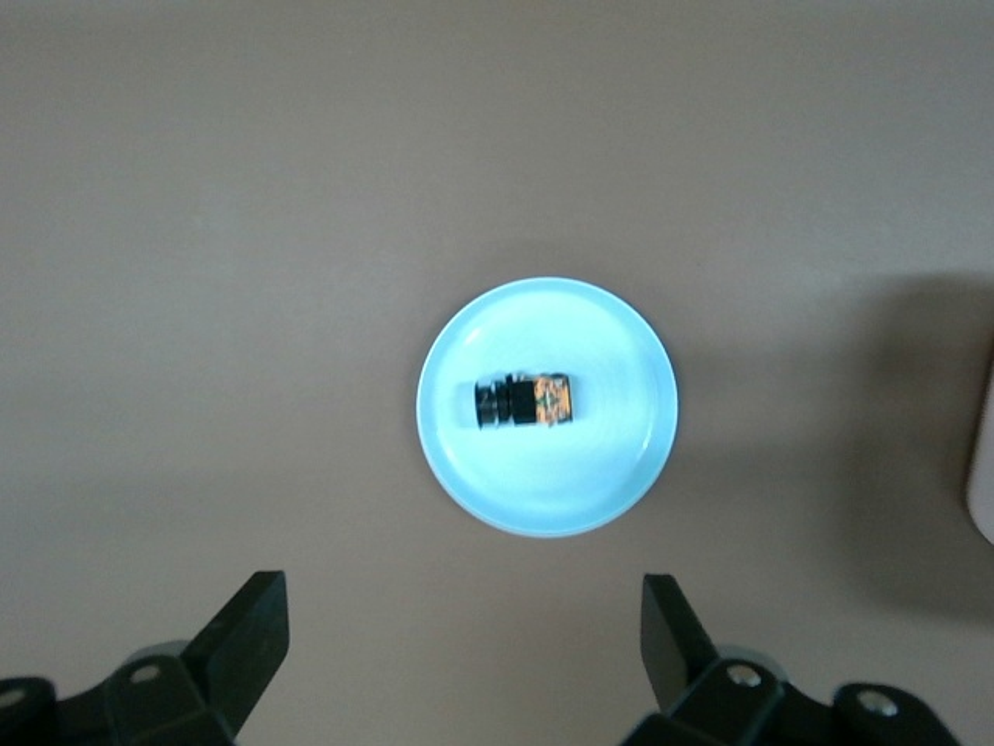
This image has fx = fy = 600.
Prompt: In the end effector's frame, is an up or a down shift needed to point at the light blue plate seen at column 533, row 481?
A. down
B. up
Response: A

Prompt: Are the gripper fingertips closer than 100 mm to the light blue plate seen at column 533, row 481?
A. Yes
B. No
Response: B

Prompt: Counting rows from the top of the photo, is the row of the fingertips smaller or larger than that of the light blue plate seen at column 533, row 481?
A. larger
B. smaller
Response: A

